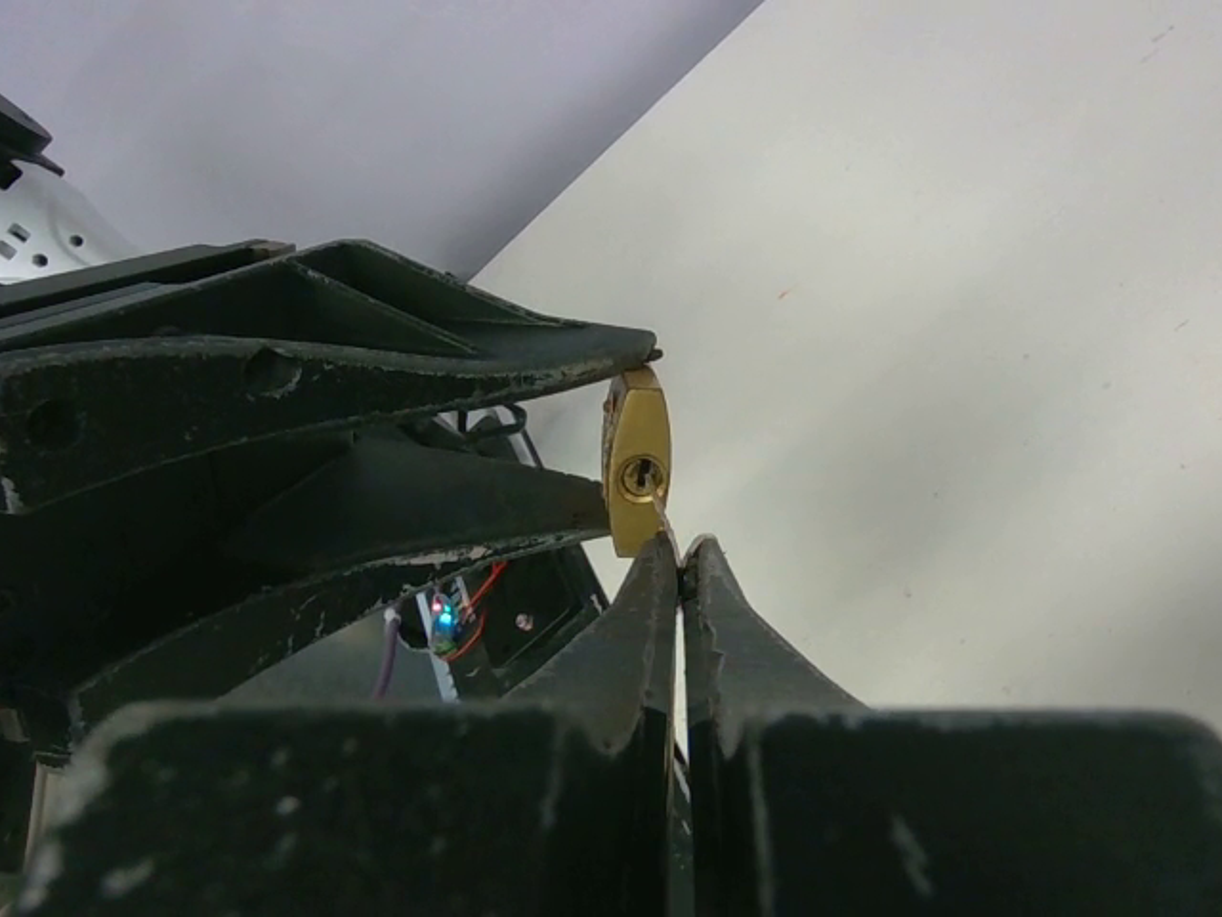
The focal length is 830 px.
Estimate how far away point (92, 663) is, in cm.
13.6
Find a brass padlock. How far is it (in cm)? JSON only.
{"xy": [636, 447], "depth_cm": 16.7}
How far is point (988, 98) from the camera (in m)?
0.518
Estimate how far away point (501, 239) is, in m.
0.783
